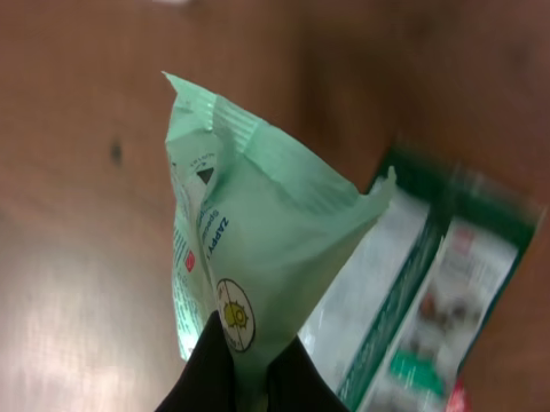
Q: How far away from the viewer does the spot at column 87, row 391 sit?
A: About 28.8 centimetres.
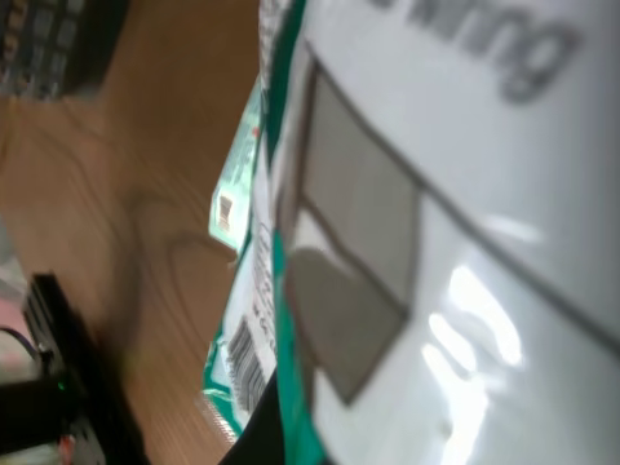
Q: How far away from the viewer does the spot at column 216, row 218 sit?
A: About 29.2 centimetres.
